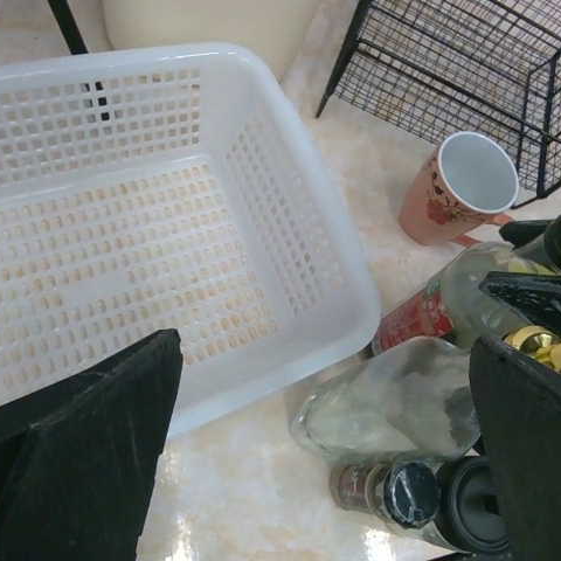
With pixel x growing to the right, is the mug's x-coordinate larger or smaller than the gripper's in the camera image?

larger

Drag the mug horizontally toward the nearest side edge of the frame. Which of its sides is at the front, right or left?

right

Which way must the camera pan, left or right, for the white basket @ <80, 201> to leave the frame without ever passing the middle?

right

